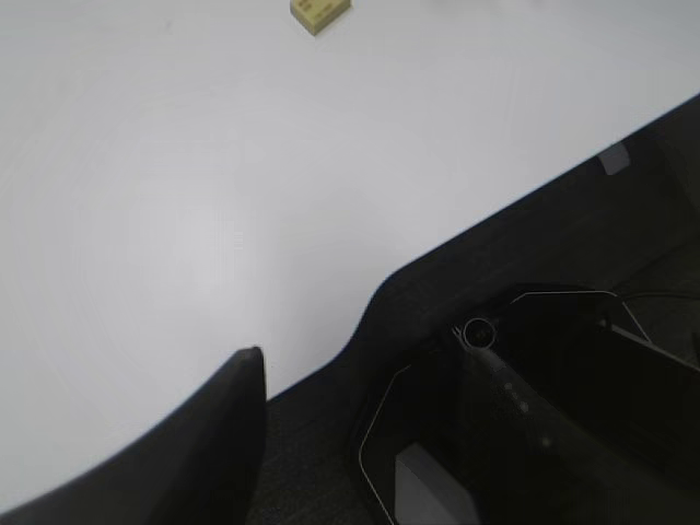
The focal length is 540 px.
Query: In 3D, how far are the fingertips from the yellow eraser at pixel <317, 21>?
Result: 10.1 in
